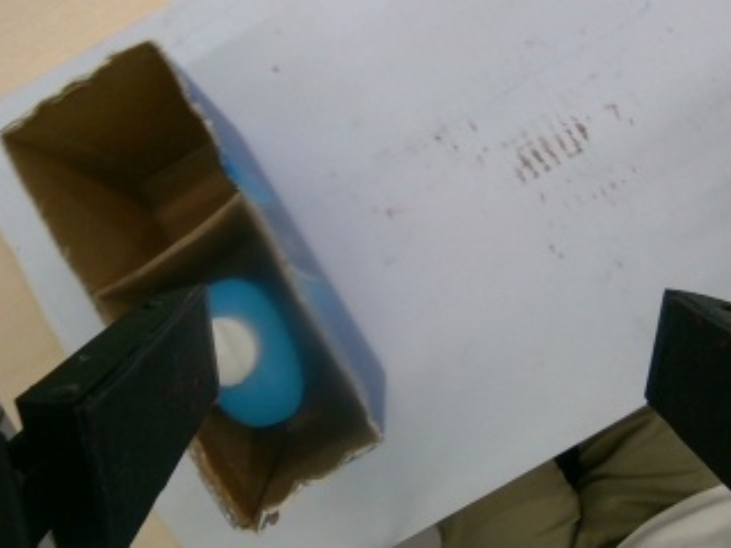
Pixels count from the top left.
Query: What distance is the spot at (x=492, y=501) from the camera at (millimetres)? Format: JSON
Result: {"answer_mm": 507}
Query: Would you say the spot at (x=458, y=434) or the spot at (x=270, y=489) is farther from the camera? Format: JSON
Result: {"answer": "spot at (x=458, y=434)"}
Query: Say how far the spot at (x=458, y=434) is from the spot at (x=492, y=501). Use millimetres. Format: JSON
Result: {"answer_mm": 136}
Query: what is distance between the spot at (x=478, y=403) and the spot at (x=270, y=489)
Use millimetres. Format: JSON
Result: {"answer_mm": 203}
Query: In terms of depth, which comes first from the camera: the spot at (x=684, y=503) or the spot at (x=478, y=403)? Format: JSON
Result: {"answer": "spot at (x=478, y=403)"}
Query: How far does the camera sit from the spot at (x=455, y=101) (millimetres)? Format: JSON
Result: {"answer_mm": 420}
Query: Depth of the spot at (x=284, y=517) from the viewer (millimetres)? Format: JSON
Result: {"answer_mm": 428}
